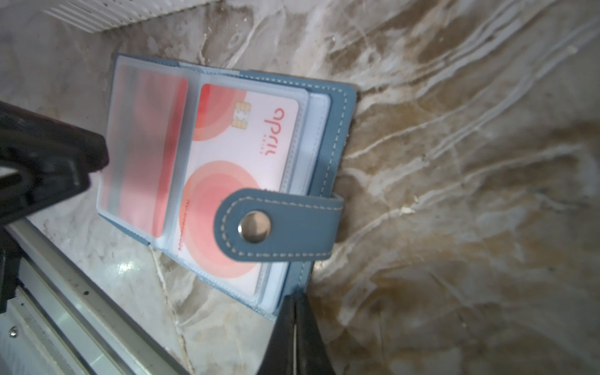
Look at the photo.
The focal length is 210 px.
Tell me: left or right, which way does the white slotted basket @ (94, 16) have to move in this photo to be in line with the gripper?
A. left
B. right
B
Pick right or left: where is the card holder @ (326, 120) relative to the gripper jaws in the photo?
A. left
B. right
B
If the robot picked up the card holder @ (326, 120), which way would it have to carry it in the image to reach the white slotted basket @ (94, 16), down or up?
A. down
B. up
B
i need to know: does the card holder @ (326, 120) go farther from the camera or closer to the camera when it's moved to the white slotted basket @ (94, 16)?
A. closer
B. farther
B
